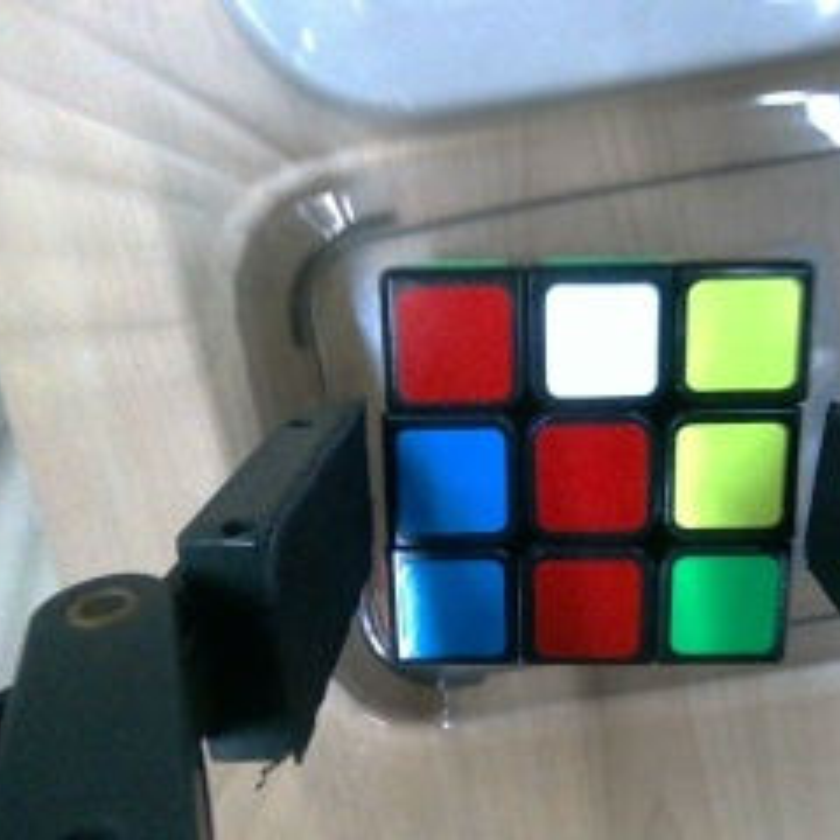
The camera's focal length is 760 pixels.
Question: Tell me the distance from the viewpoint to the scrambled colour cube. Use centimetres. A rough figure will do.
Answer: 9

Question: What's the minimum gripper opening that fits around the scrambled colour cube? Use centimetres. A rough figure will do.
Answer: 5

